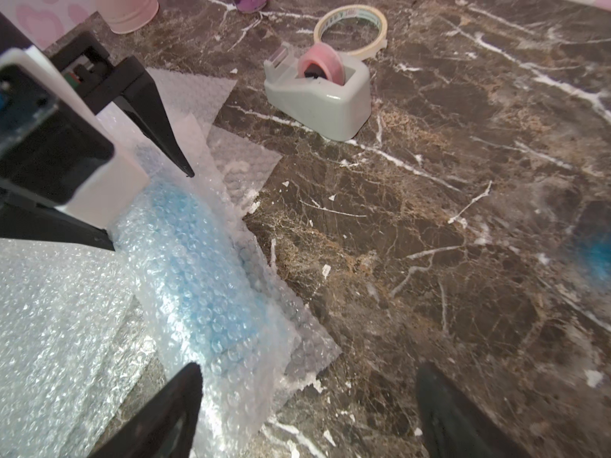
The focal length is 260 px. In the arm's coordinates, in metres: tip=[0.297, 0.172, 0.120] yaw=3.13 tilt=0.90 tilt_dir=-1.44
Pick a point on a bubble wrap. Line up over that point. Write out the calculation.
Bubble wrap: pixel (40, 377)
Spot straight below the gripper: (333, 365)
Offset right in the picture ≈ -0.262 m
Offset up in the picture ≈ -0.013 m
Picture right, in the arm's axes = (cos(yaw), sin(yaw)) = (cos(3.13), sin(3.13)) = (-1.000, 0.012)
Picture up, in the arm's axes = (-sin(yaw), cos(yaw)) = (-0.012, -1.000)
Move = offset right × picture right + offset up × picture up = -0.262 × (-1.000, 0.012) + (-0.013) × (-0.012, -1.000) = (0.262, 0.010) m
New position = tip + move = (0.297, 0.172) + (0.262, 0.010) = (0.559, 0.182) m
Distance to move = √(0.262² + 0.010²) = 0.262 m
Lined up before moving (within 0.02 m)? 0.262 ≥ 0.02, so no
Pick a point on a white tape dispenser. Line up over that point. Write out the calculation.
White tape dispenser: pixel (318, 86)
Spot straight below the gripper: (333, 365)
Offset right in the picture ≈ -0.002 m
Offset up in the picture ≈ 0.218 m
Picture right, in the arm's axes = (cos(yaw), sin(yaw)) = (cos(3.13), sin(3.13)) = (-1.000, 0.012)
Picture up, in the arm's axes = (-sin(yaw), cos(yaw)) = (-0.012, -1.000)
Move = offset right × picture right + offset up × picture up = -0.002 × (-1.000, 0.012) + 0.218 × (-0.012, -1.000) = (-0.001, -0.218) m
New position = tip + move = (0.297, 0.172) + (-0.001, -0.218) = (0.296, -0.046) m
Distance to move = √((-0.001)² + (-0.218)²) = 0.218 m
Lined up before moving (within 0.02 m)? 0.218 ≥ 0.02, so no
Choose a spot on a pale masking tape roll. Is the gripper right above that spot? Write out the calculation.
Pale masking tape roll: pixel (371, 16)
Spot straight below the gripper: (333, 365)
Offset right in the picture ≈ 0.065 m
Offset up in the picture ≈ 0.379 m
Picture right, in the arm's axes = (cos(yaw), sin(yaw)) = (cos(3.13), sin(3.13)) = (-1.000, 0.012)
Picture up, in the arm's axes = (-sin(yaw), cos(yaw)) = (-0.012, -1.000)
Move = offset right × picture right + offset up × picture up = 0.065 × (-1.000, 0.012) + 0.379 × (-0.012, -1.000) = (-0.070, -0.378) m
New position = tip + move = (0.297, 0.172) + (-0.070, -0.378) = (0.227, -0.206) m
Distance to move = √((-0.070)² + (-0.378)²) = 0.384 m
Lined up (within 0.02 m)? 0.384 ≥ 0.02, so no
